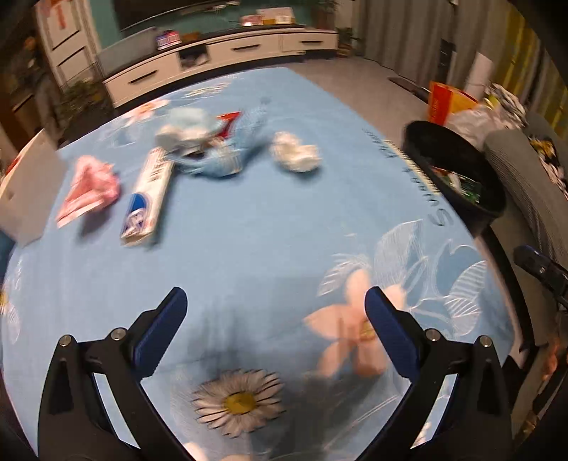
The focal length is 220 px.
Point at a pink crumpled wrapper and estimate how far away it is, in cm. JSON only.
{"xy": [91, 189], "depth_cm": 20.6}
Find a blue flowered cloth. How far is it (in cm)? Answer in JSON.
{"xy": [256, 227], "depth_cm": 20.6}
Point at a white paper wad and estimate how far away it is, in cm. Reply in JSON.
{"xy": [296, 152], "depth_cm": 22.0}
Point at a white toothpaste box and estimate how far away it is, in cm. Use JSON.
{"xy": [147, 197], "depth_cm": 20.4}
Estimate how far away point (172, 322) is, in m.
0.089
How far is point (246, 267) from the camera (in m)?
0.186
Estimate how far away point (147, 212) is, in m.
0.194
